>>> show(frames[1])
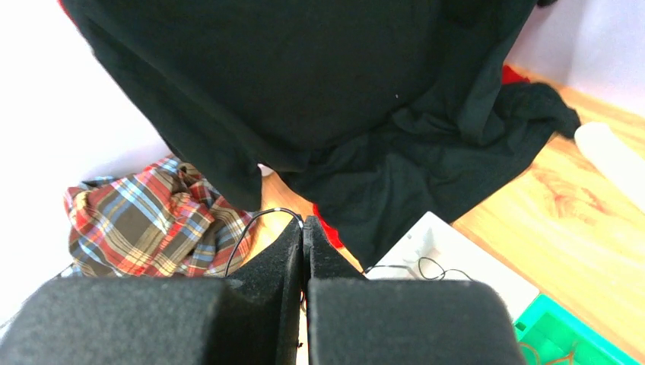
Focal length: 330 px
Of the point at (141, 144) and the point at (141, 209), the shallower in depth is the point at (141, 209).
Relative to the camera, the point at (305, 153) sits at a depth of 43.4 centimetres.
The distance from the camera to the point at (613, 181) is 36.9 centimetres.
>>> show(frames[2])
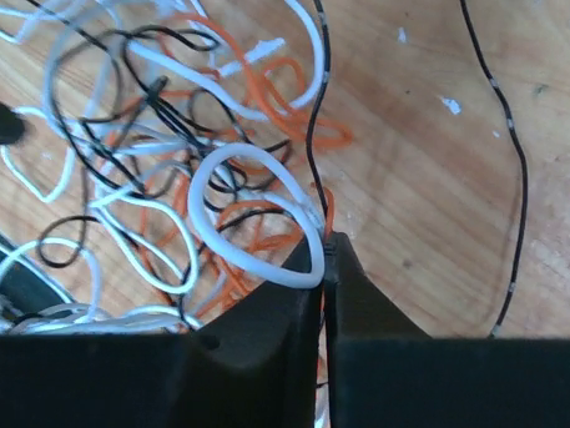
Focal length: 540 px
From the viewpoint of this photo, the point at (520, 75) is 14.7 centimetres away.
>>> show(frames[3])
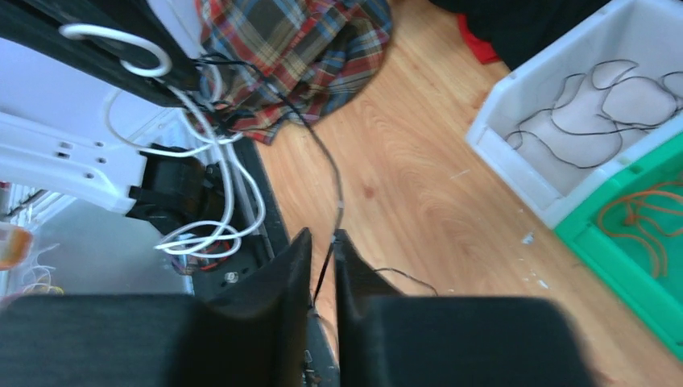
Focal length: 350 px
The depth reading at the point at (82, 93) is 58.9 centimetres.
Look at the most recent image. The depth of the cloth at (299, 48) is 44.1 centimetres.
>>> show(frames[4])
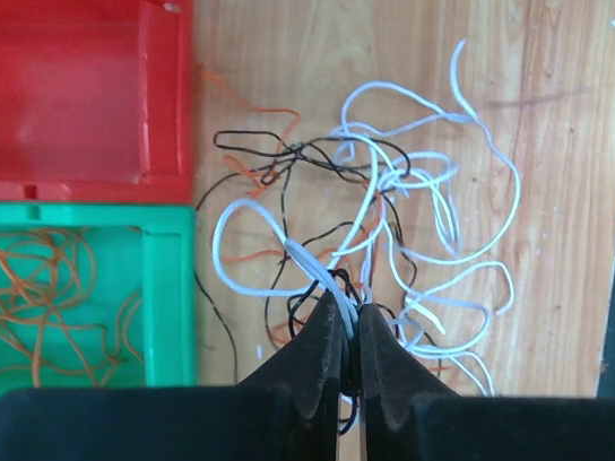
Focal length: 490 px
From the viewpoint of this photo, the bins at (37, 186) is 24.0 centimetres away.
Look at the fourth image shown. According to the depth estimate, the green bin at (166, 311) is 27.6 centimetres from the camera.
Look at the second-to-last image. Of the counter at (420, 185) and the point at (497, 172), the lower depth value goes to the point at (497, 172).
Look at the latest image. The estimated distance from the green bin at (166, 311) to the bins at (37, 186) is 8.8 centimetres.
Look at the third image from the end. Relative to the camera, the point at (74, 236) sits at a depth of 21.2 centimetres.
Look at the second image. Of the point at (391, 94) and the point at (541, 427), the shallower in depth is the point at (541, 427).
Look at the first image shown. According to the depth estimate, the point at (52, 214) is 53.3 centimetres from the camera.
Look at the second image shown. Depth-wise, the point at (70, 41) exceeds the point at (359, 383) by 17.0 centimetres.
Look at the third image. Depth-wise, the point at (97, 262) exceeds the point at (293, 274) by 48.2 centimetres.
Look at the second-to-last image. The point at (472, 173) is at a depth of 37.0 centimetres.
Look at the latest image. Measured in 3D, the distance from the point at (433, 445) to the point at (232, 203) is 28.1 centimetres.
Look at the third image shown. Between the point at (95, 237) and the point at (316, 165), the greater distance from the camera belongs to the point at (95, 237).
